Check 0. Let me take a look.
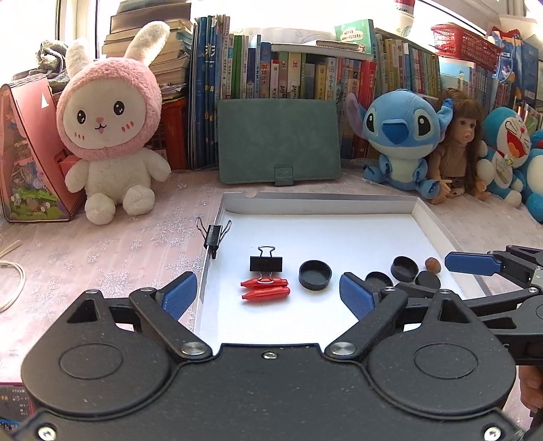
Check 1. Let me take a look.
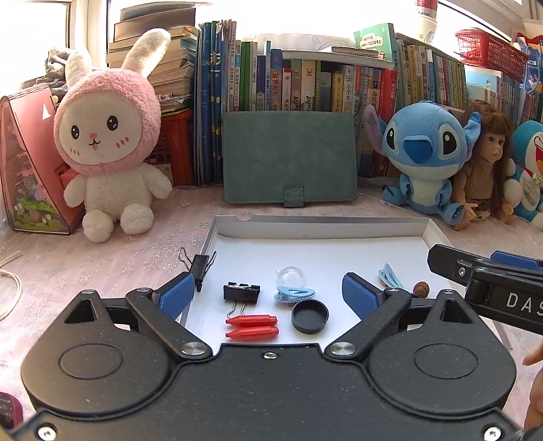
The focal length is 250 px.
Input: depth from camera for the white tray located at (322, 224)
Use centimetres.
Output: 31.3 centimeters.
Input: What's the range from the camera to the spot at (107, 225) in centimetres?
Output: 31.0 centimeters.
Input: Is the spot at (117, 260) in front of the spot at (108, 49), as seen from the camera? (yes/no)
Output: Yes.
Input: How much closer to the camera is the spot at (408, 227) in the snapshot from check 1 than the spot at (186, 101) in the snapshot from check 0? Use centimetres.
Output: 9.8 centimeters.
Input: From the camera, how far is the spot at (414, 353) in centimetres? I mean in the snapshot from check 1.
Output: 5.1 centimeters.
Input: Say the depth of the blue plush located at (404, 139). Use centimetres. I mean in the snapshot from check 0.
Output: 37.3 centimeters.
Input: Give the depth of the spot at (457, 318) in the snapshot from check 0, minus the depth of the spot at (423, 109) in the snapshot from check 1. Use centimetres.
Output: -24.8 centimeters.
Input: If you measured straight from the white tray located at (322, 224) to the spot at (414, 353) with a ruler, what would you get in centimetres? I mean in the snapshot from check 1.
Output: 26.5 centimeters.
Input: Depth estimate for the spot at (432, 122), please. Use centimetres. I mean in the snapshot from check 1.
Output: 30.0 centimeters.
